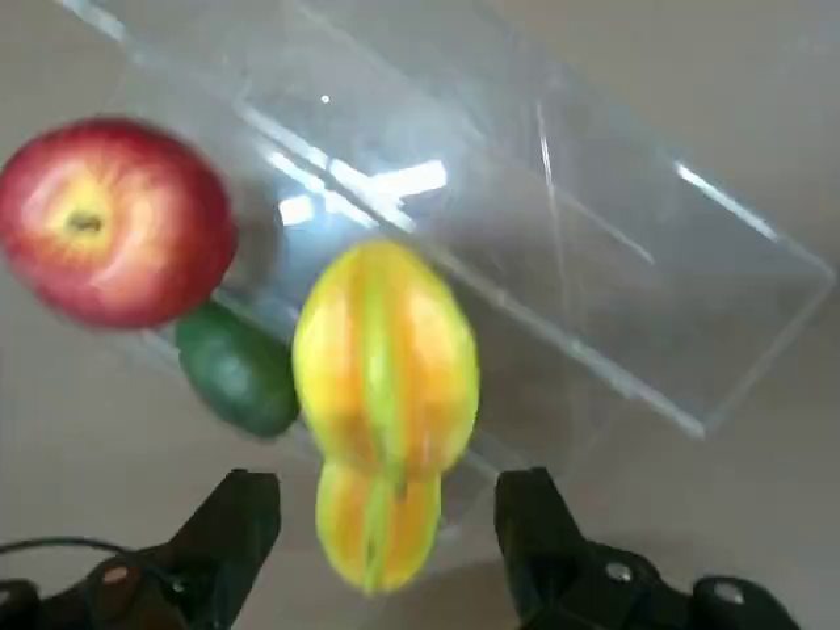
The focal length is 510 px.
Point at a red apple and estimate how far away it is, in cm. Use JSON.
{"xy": [117, 222], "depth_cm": 17.0}
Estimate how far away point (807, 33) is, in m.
0.304
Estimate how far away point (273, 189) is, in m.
0.324
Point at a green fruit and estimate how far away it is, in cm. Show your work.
Pixel: (239, 372)
Opposite edges: (212, 410), (261, 328)
Span in pixels = √((261 − 212)² + (410 − 328)²) = 96 px
True span ≈ 5.1 cm
Distance from the camera = focal length × true span / span in pixels = 510 × 5.1 / 96 = 27.1 cm
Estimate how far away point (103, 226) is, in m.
0.171
